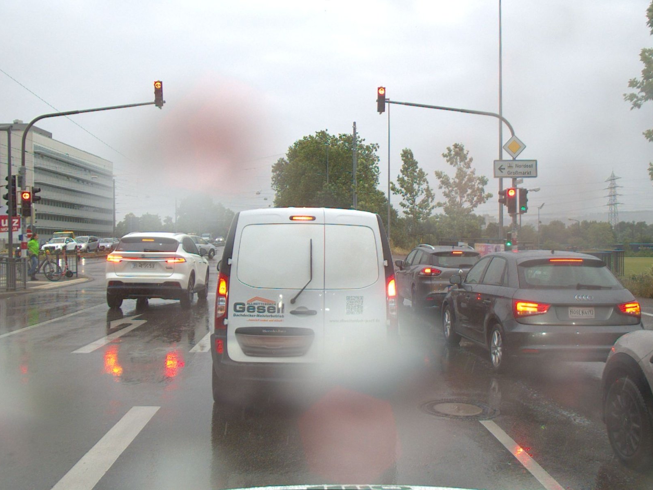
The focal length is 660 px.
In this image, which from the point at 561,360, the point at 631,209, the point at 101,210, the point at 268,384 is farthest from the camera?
the point at 631,209

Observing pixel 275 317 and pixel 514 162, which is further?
pixel 514 162

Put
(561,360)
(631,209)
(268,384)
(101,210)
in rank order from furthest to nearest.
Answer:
1. (631,209)
2. (101,210)
3. (561,360)
4. (268,384)

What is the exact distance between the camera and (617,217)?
22262 mm

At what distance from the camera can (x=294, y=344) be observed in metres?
5.69

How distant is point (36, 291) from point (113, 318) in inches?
247

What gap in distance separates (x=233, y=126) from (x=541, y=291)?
3.90 meters

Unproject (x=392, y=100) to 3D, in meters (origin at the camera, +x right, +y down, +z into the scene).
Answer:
(2.30, -4.84, 23.16)

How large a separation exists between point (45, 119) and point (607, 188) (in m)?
19.4

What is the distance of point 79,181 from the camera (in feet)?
45.1

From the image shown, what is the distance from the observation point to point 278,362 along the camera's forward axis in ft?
18.7

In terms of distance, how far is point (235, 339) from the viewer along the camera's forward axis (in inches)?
225

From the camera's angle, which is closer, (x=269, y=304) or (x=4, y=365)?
(x=269, y=304)

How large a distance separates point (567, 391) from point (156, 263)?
944 centimetres

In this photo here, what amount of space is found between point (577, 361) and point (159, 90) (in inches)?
732

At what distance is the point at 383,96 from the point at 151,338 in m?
12.5

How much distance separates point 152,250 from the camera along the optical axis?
14138 mm

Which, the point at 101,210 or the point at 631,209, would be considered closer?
the point at 101,210

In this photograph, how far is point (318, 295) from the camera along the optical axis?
5750mm

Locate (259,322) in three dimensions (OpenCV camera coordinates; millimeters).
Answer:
(-582, 642, 5736)

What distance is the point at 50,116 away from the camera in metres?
22.7

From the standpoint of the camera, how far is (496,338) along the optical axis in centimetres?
773

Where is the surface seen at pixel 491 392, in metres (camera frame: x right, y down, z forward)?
(1.84, 1.56, 7.33)
